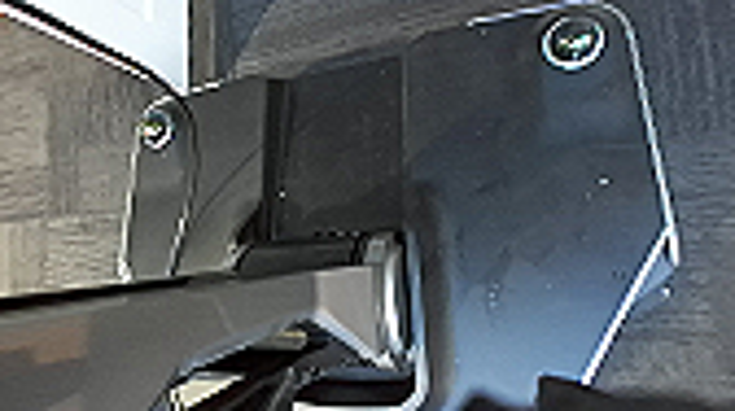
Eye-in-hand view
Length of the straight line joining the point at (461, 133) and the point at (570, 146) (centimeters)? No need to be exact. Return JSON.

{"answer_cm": 11}

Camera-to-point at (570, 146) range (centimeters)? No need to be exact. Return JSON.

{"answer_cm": 38}

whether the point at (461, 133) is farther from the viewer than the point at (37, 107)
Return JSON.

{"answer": false}

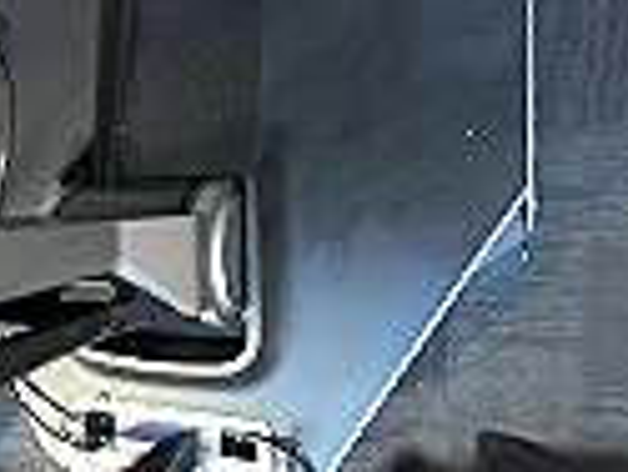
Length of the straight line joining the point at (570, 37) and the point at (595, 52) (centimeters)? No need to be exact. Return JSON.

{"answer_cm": 4}

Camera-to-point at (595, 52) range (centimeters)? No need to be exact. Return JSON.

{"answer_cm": 63}

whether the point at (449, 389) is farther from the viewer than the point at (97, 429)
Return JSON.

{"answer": true}

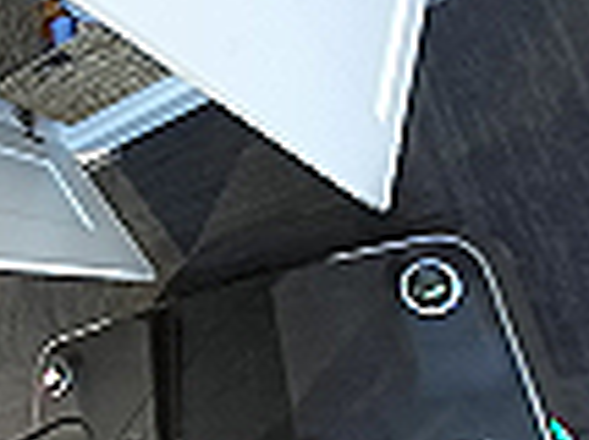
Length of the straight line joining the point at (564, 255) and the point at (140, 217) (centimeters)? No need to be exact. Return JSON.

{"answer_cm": 76}

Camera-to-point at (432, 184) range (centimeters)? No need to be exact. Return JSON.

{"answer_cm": 82}

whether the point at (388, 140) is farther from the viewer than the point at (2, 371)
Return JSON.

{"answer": false}

